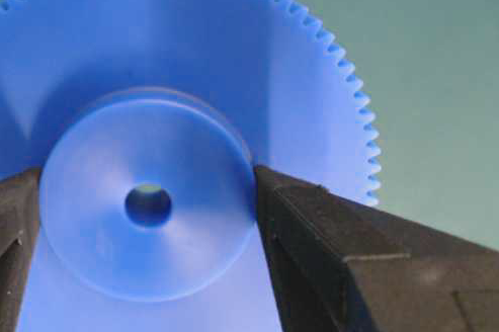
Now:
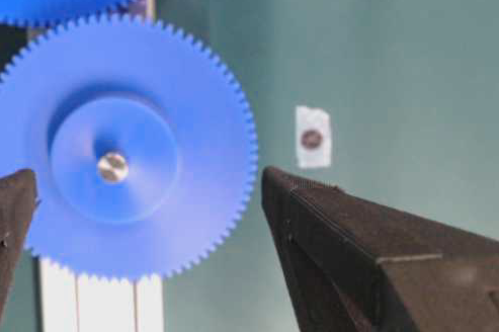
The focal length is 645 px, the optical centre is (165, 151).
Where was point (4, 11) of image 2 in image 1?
out of view
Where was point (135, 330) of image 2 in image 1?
out of view
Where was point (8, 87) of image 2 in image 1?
out of view
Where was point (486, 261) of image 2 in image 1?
on the gripper
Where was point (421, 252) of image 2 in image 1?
on the gripper
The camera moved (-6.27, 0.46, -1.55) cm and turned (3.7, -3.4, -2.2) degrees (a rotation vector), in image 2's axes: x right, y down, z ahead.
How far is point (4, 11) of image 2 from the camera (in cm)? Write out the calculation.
In image 1: out of view, so can't triangulate
Estimated depth ≈ 29.7 cm
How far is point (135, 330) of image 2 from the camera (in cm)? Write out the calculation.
In image 1: out of view, so can't triangulate
Estimated depth ≈ 35.6 cm
